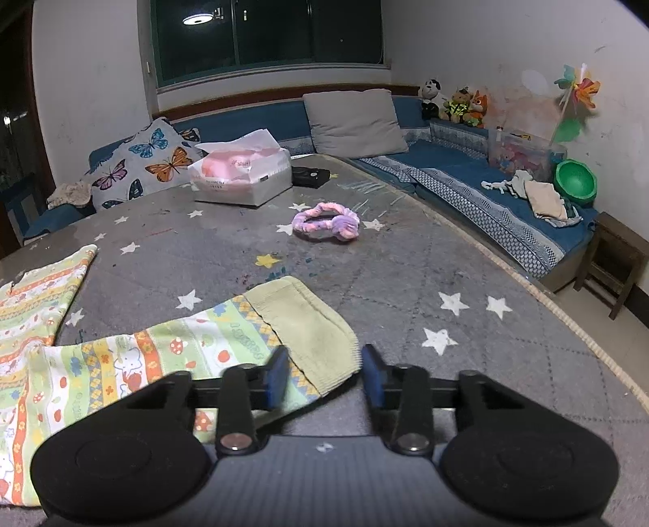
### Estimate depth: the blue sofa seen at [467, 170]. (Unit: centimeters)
140

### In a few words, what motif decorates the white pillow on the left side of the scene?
Colourful butterflies

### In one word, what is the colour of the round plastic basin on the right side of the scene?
Green

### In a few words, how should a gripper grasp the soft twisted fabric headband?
Pinch one side gently and lift

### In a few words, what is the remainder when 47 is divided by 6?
The remainder is five

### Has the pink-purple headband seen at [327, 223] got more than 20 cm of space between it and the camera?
Yes

